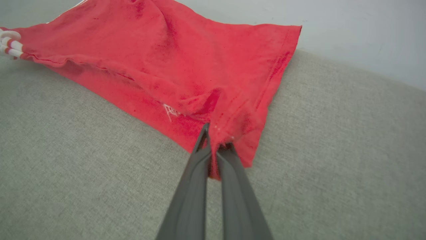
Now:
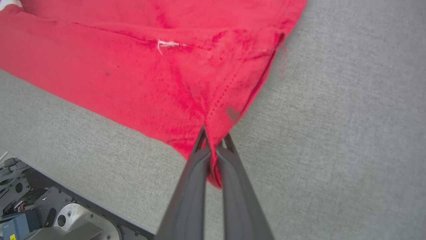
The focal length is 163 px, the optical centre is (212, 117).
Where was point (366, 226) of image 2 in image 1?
out of view
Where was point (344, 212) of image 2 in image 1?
out of view
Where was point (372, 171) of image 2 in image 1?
out of view
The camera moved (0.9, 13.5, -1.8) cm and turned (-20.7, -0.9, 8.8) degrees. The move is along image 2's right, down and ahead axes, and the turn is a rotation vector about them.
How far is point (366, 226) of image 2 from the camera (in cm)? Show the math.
Same point in image 1: out of view, so can't triangulate
Estimated depth ≈ 13.5 cm
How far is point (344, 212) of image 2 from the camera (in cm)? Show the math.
Same point in image 1: out of view, so can't triangulate
Estimated depth ≈ 13.8 cm
